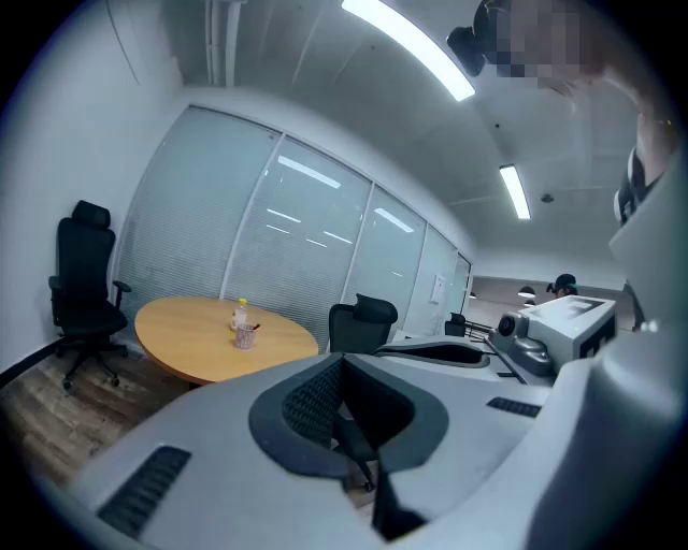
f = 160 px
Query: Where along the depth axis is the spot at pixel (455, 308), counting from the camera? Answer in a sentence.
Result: The distance from the camera to the spot at pixel (455, 308) is 296 cm.
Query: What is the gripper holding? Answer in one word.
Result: Nothing
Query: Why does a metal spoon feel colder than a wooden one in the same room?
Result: Metal conducts heat away from your hand faster than wood does.
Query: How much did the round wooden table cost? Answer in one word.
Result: Unknown
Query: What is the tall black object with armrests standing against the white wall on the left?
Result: It is an office chair with a headrest.
